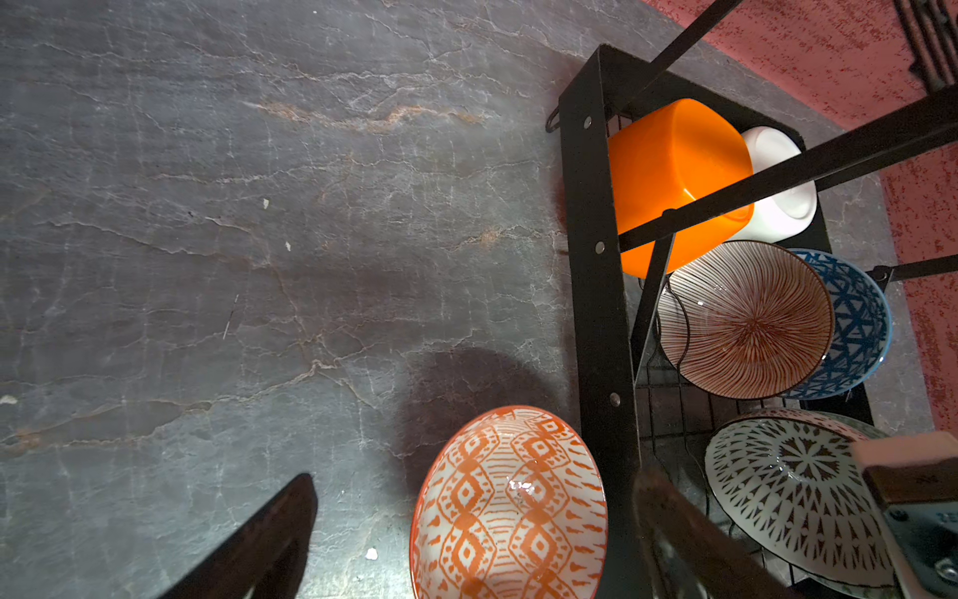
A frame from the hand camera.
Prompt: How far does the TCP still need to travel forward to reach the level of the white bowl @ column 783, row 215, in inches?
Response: 9.2 in

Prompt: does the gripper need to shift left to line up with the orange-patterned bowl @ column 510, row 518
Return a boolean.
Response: false

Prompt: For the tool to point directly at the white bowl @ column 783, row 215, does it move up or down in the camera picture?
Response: up

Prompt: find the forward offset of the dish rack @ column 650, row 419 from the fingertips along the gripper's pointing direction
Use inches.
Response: 5.3 in

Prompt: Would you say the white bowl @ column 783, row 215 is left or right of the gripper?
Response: right

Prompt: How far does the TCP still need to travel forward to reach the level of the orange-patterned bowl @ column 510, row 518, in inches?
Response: 2.9 in

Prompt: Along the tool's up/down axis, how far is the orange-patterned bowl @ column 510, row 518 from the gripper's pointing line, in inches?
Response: 5.2 in down

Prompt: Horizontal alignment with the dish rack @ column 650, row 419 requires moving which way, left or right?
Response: right

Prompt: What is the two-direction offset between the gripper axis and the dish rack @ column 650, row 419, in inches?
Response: 5.5 in right, 4.5 in down

